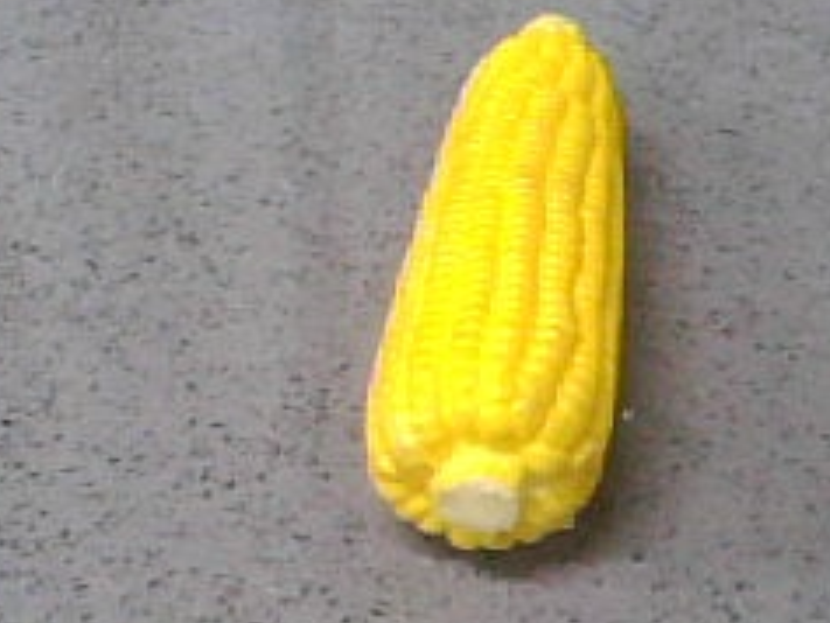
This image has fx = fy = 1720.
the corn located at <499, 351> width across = 2 inches.
